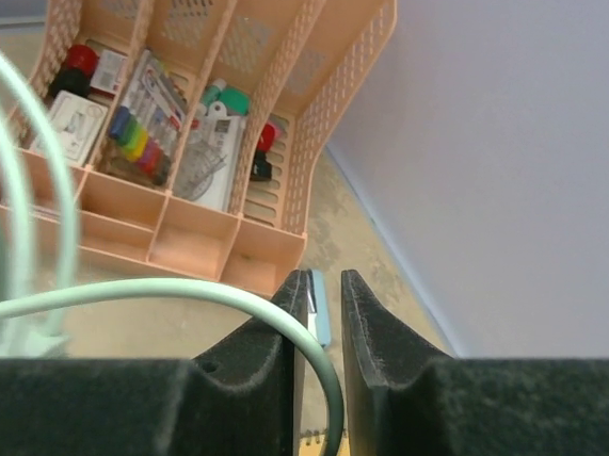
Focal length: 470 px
Query: Find the distance between the spot at 455,87 and the spot at 239,256. Report lengths in mm. Tell me briefly.
Result: 344 millimetres or so.
Query: Estimate the camera's range to the spot at 78,144. Report lengths in mm. Answer in a sentence.
Result: The spot at 78,144 sits about 527 millimetres away.
Query: Can you measure the spot at 274,330 to the spot at 561,224? Report lengths in mm. Tell me briefly.
Result: approx 524 millimetres
Query: Between the spot at 239,256 and the spot at 274,330, which is at greater depth? Answer in a sentence.
Result: The spot at 239,256, it's more distant.
Query: Compare the depth of the spot at 448,448 and the spot at 561,224; which is closer to the camera? Answer in a sentence.
Result: The spot at 448,448 sits closer.
Query: The spot at 455,87: more than 1000 millimetres from the lens or not? (Y/N)
Result: N
Query: distance from camera to the spot at 404,163? Report lengths in mm. Answer in a sentence.
Result: I'd say 662 millimetres.
